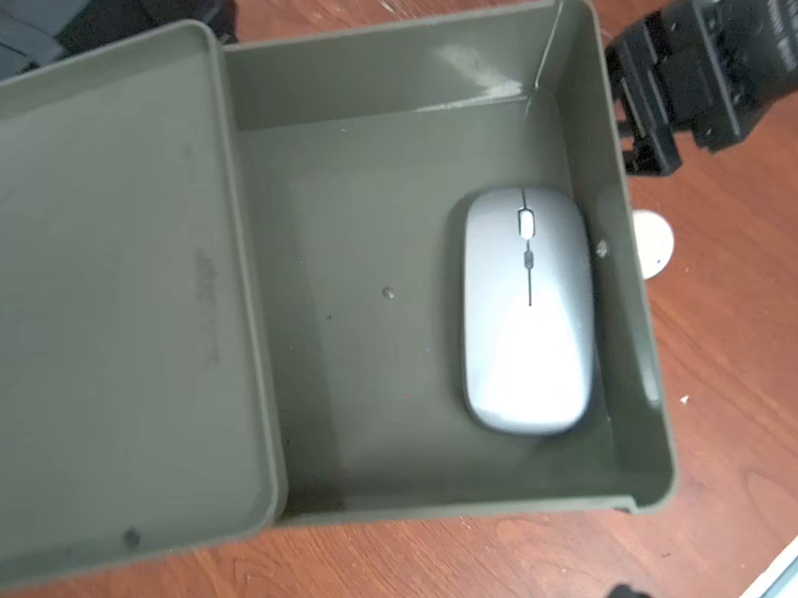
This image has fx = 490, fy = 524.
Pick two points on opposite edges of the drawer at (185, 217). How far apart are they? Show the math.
Physical size ≈ 19.1 cm
Opposite edges: (159, 29), (232, 540)
Apparent size = √((232 - 159)² + (540 - 29)²) = 516 px
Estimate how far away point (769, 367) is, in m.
0.352
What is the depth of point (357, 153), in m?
0.259
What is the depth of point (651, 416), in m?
0.192
